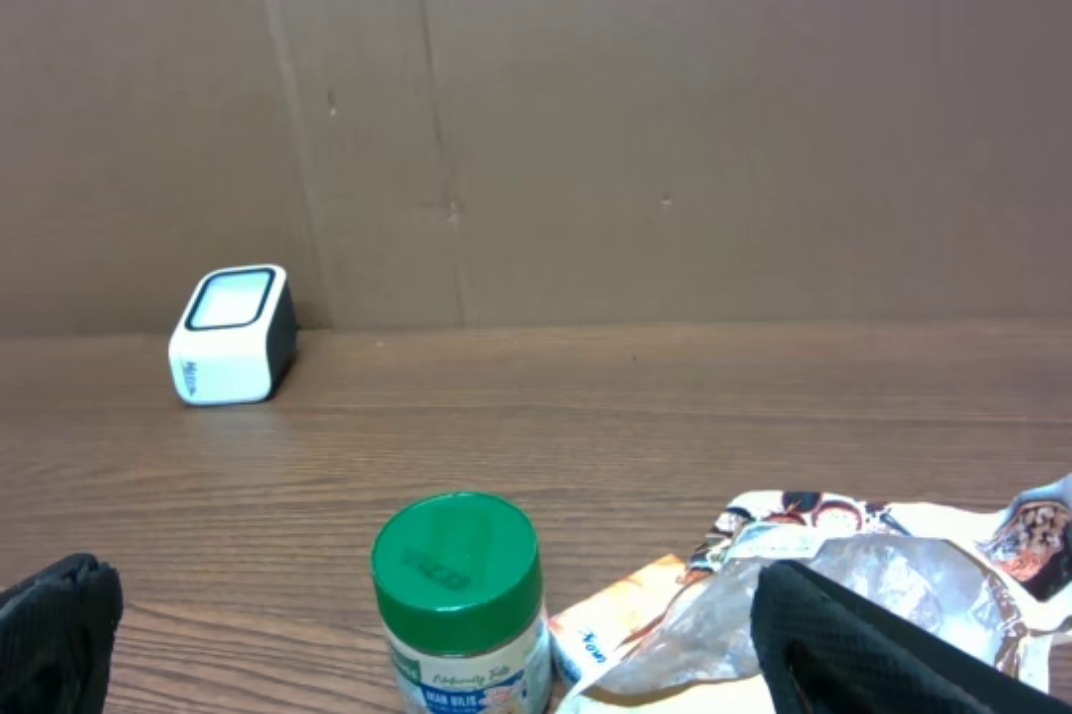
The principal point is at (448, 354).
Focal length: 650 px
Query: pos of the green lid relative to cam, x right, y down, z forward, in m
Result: [0.003, 0.080, 0.241]
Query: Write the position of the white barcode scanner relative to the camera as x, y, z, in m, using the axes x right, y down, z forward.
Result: [-0.186, -0.007, 0.550]
